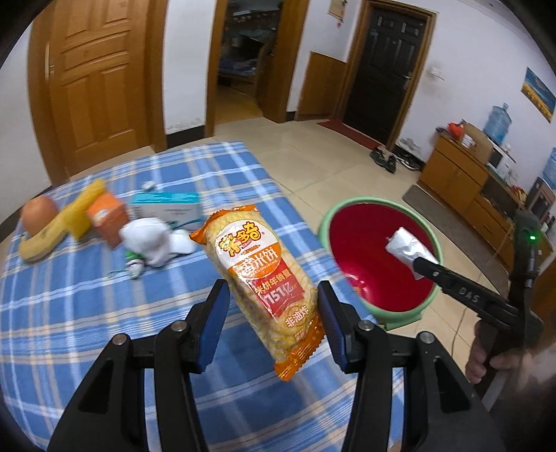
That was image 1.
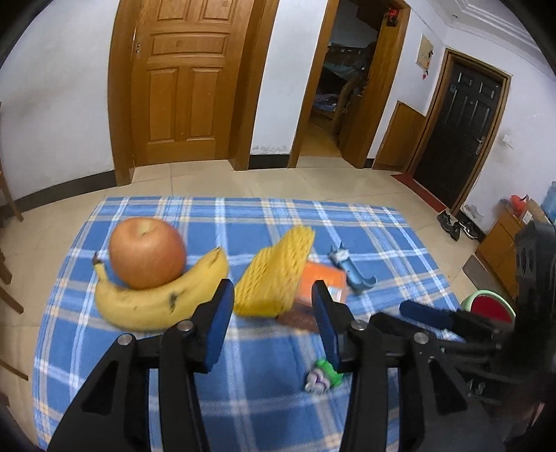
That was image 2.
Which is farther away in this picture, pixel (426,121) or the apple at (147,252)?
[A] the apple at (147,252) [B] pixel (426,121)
[B] pixel (426,121)
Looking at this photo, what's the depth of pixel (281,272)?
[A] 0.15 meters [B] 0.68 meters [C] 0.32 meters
[A] 0.15 meters
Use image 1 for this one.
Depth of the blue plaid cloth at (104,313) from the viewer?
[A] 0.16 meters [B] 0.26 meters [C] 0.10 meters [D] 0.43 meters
[A] 0.16 meters
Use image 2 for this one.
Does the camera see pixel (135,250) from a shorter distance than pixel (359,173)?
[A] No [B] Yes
[B] Yes
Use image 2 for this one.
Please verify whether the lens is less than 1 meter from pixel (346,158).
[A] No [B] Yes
[A] No
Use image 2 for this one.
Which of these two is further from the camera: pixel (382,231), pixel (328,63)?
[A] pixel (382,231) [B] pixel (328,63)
[B] pixel (328,63)
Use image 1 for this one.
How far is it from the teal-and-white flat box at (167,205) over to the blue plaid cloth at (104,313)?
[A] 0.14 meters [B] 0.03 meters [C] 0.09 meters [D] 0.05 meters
[A] 0.14 meters
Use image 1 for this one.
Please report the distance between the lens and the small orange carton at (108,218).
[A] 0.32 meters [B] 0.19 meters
[B] 0.19 meters
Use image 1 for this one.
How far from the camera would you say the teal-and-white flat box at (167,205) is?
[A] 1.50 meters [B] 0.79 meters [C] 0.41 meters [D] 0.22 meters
[D] 0.22 meters
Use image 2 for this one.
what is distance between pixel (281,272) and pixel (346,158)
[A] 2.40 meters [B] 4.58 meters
[A] 2.40 meters
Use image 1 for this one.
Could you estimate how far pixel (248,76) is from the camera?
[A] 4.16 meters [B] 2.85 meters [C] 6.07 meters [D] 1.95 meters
[B] 2.85 meters
